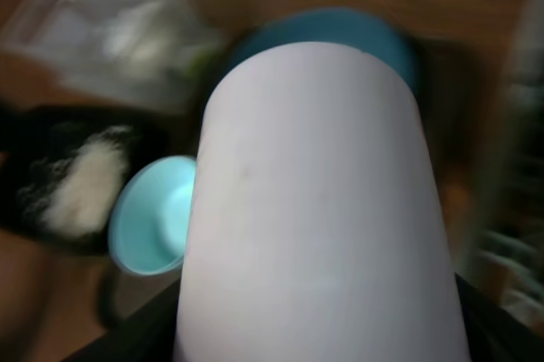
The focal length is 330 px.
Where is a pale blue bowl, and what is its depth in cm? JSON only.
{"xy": [148, 227], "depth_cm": 36.8}
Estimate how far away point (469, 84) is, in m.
0.309
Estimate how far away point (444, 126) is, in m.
0.303
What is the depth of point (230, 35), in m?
0.463
